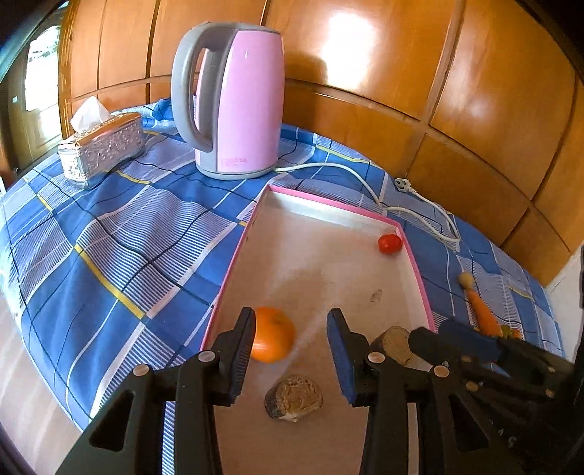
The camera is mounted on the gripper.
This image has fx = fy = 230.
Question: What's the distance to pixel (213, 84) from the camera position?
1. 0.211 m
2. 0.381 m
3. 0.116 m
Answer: 1. 0.211 m

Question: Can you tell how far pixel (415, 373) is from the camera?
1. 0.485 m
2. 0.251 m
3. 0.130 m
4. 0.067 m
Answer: 4. 0.067 m

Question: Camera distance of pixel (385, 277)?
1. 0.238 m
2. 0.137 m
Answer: 1. 0.238 m

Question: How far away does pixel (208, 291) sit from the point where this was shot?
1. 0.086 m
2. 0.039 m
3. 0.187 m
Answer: 3. 0.187 m

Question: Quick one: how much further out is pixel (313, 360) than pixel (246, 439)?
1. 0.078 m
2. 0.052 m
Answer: 2. 0.052 m

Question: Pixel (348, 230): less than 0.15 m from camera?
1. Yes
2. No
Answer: 2. No

